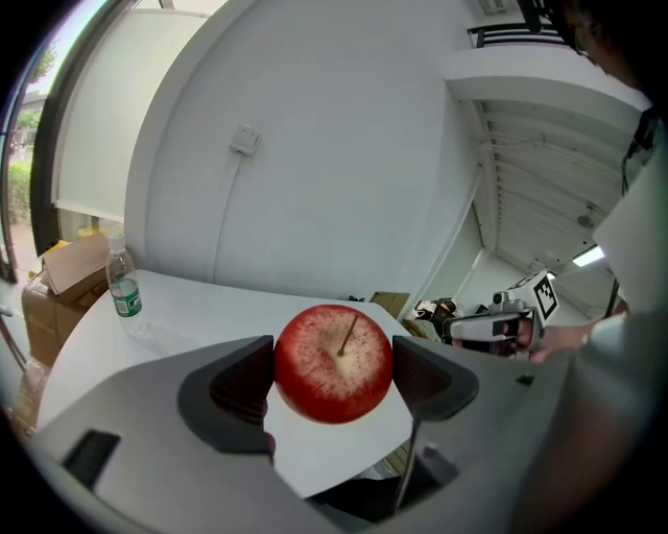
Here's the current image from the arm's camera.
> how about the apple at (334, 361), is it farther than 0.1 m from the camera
no
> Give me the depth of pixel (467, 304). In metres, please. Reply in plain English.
Seen from the camera, pixel (467, 304) lies at a depth of 3.838 m.
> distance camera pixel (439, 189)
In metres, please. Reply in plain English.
The range from the camera to pixel (439, 189) is 1.031 m.
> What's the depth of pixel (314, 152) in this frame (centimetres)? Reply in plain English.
Relative to the camera, pixel (314, 152) sits at a depth of 52.8 cm.
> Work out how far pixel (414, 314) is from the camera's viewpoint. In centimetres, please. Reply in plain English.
From the lens, pixel (414, 314) is about 212.3 cm away.
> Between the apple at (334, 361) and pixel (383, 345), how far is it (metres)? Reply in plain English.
As the crow flies, pixel (383, 345) to the apple at (334, 361) is 0.029 m.
